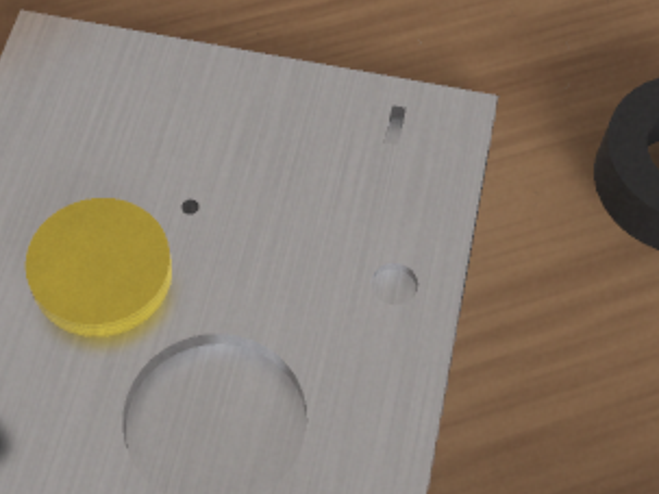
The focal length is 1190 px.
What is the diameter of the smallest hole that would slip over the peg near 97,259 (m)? 0.043
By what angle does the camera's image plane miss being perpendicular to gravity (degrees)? 29
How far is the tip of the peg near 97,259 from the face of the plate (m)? 0.008
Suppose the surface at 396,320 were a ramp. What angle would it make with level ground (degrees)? 0
